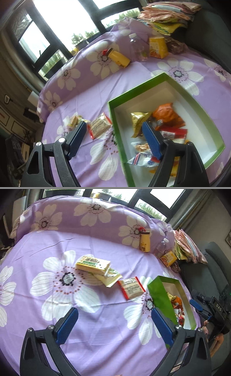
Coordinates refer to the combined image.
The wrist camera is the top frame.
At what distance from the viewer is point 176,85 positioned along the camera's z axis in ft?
0.647

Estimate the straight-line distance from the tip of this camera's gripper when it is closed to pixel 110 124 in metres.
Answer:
0.174

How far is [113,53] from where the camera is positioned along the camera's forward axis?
459 millimetres

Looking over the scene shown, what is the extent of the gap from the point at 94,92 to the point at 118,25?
0.490 metres

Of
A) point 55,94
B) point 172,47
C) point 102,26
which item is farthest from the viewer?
point 102,26

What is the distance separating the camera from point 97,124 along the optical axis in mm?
308

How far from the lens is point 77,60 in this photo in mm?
531

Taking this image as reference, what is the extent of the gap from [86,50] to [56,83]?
0.339 m

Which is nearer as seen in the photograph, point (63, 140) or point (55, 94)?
point (63, 140)

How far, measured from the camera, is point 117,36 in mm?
453

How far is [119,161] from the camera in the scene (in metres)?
0.201

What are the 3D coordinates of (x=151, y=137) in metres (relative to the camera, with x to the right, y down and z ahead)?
(0.039, 0.043, 0.084)

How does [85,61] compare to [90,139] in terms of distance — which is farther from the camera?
[85,61]

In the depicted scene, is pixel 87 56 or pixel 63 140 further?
pixel 87 56

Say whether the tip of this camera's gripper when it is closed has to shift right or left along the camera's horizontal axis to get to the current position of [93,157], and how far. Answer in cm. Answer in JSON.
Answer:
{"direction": "left", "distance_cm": 7.2}

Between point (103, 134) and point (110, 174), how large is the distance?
141 mm

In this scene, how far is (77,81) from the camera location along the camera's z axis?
1.880 ft

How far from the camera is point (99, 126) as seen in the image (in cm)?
30.1

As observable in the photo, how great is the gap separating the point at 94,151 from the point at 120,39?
0.575m

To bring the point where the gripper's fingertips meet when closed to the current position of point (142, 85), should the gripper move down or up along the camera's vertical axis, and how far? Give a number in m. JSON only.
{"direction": "up", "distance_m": 0.074}

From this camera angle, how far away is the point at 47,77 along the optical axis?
3.865 feet

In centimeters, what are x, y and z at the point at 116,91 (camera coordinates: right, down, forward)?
(0.6, -2.8, 39.0)

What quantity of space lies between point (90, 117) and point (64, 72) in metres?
0.422

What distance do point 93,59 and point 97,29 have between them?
787 millimetres

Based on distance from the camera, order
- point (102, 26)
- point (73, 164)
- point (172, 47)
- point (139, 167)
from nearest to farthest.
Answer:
point (139, 167), point (73, 164), point (172, 47), point (102, 26)

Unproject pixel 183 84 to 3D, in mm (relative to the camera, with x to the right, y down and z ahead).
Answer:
(250, -51, 254)

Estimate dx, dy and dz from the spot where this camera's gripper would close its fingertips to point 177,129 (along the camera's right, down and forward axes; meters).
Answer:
(0.131, 0.029, 0.016)
